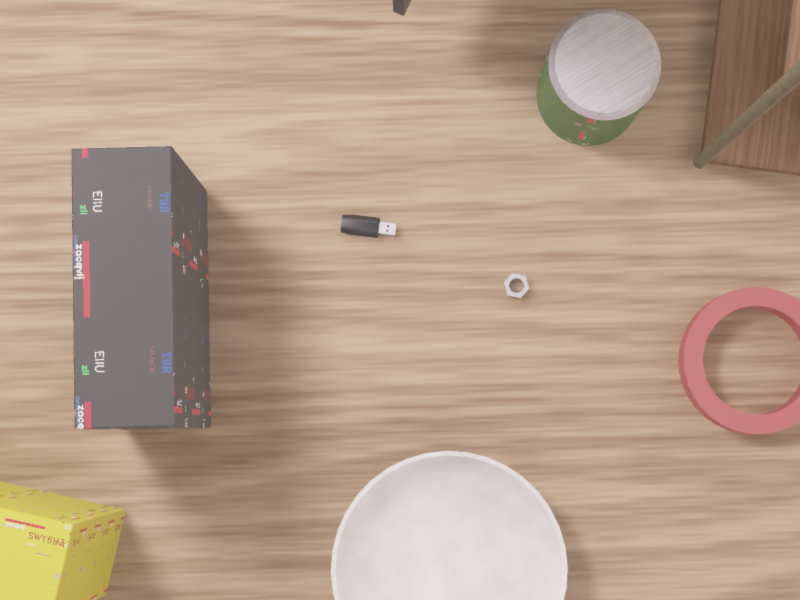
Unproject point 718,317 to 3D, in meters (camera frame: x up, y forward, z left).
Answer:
(-0.012, 1.204, -0.221)

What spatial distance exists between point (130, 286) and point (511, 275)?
11.98 inches

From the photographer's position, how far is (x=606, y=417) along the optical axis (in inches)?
48.12

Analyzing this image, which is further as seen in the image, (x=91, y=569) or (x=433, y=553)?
(x=433, y=553)

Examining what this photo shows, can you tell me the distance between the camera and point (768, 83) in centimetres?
123.0

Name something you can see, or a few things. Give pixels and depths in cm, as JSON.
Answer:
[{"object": "can", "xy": [597, 76], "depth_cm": 113.0}]

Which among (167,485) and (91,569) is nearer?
(91,569)

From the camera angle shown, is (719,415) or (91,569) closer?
(91,569)

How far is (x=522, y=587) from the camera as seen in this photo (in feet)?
3.945

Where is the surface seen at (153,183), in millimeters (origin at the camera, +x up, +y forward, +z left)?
(70, 1039, 148)

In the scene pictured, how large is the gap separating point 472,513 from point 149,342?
11.69 inches

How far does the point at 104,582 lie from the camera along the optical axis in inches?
46.96

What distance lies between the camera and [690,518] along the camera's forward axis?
1.217 m

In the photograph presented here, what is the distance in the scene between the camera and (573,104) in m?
1.129

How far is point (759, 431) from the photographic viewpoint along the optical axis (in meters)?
1.198

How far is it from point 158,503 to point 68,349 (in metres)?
0.126

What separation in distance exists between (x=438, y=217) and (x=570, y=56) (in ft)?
0.545

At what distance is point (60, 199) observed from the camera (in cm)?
123.4
